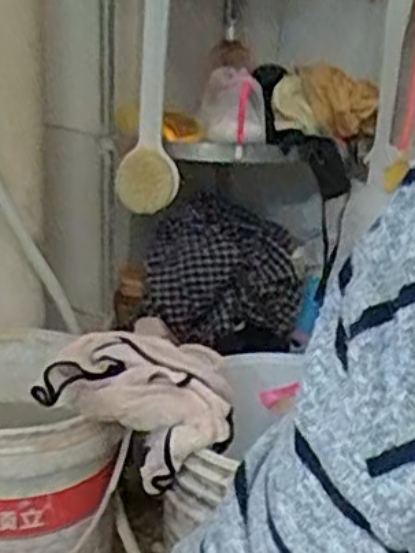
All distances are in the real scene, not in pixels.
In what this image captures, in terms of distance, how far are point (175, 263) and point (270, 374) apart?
0.727 feet

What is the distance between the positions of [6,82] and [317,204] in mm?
468

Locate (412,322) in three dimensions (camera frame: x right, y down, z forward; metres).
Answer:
(0.061, 0.014, 0.239)

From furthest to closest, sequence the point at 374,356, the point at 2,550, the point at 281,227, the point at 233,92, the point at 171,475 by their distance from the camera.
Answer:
1. the point at 281,227
2. the point at 233,92
3. the point at 2,550
4. the point at 171,475
5. the point at 374,356

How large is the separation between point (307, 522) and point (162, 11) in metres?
0.842

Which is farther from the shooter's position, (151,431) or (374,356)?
(151,431)

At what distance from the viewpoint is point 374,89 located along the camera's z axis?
110.3 cm

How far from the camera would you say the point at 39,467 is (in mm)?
891

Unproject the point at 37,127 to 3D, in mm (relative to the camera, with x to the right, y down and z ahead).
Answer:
(-248, -215, 1203)

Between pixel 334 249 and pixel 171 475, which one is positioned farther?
pixel 334 249

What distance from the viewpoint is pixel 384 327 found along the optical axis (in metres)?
0.247

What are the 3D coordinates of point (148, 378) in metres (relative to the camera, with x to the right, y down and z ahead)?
(-0.063, 0.109, 0.850)

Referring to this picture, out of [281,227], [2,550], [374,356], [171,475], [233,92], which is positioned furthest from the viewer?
[281,227]

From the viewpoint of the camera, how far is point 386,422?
245mm

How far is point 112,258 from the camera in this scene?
1221 millimetres

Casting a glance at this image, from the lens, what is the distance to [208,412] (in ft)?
2.703

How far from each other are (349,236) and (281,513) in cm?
89.1

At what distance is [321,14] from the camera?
1275 mm

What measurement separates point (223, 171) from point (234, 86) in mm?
152

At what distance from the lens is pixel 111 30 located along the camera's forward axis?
42.13 inches

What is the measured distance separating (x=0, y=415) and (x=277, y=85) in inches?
23.86

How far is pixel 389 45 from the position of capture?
43.11 inches

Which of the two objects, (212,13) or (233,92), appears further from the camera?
(212,13)
